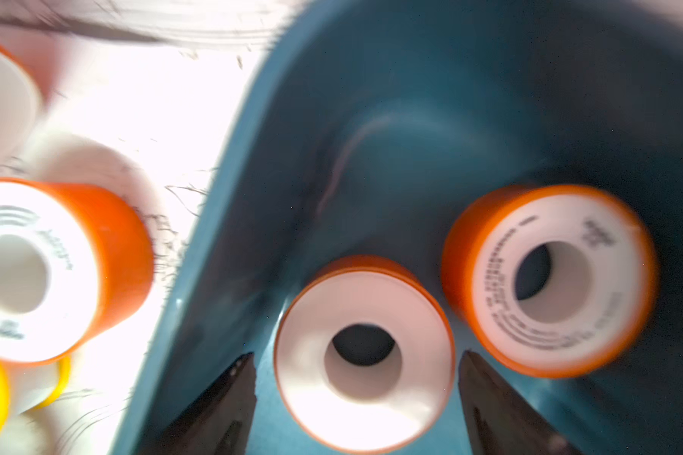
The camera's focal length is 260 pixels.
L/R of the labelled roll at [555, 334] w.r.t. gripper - Right.
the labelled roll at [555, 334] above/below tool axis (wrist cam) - 0.8 cm up.
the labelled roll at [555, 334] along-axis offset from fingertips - 0.9 cm.
